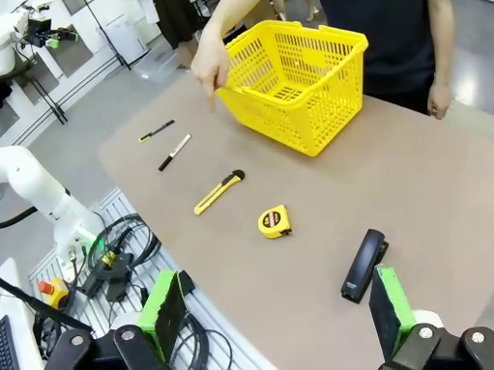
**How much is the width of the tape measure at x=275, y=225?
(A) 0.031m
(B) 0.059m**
(B)

